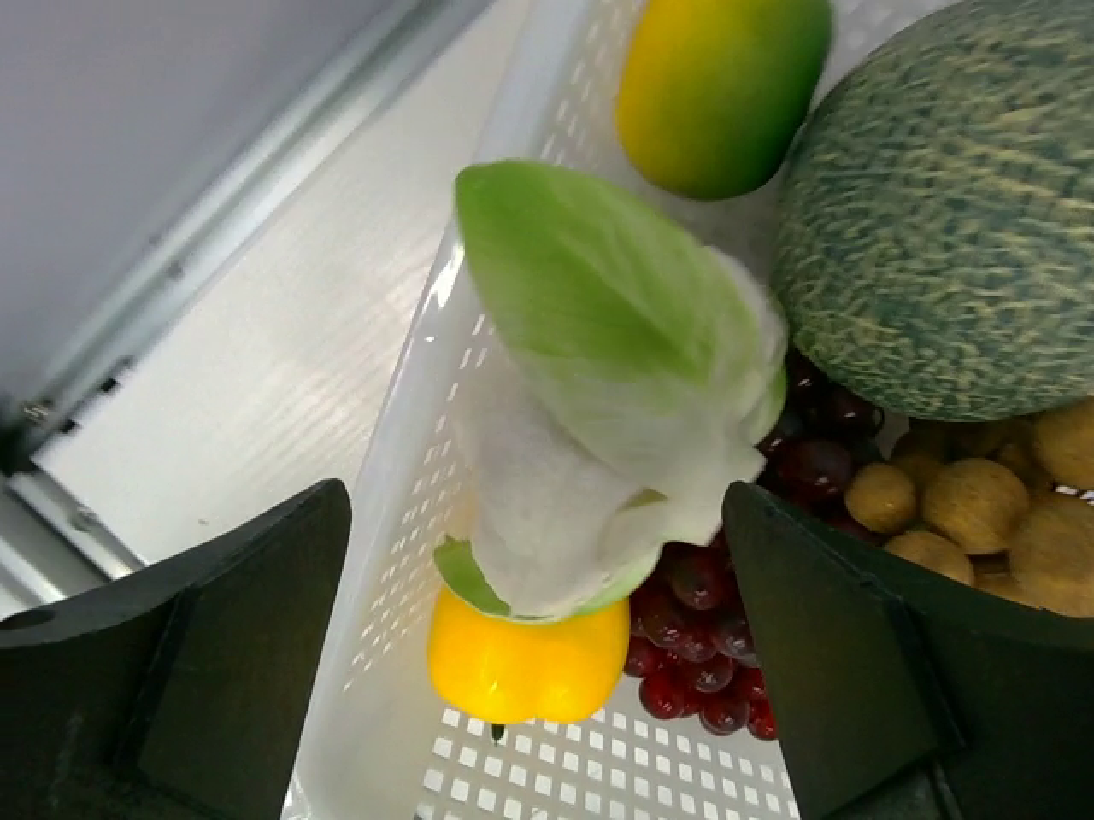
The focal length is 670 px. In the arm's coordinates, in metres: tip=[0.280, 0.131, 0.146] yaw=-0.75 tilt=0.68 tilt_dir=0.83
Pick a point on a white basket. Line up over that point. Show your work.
White basket: pixel (385, 752)
Spot straight below the gripper: (542, 470)
Error right in the image ≈ -0.054 m
Error up in the image ≈ -0.115 m
Image right, in the arm's axes = (cos(yaw), sin(yaw)) = (cos(-0.75), sin(-0.75)) = (0.732, -0.682)
Image up, in the arm's axes = (-sin(yaw), cos(yaw)) = (0.682, 0.732)
Move = error right · image right + error up · image up = -0.054 · (0.732, -0.682) + (-0.115) · (0.682, 0.732) = (-0.118, -0.047) m
New position = tip + move = (0.280, 0.131) + (-0.118, -0.047) = (0.162, 0.084) m
Length of the move = √((-0.118)² + (-0.047)²) = 0.127 m
Lined up already (within 0.02 m)? 0.127 ≥ 0.02, so no
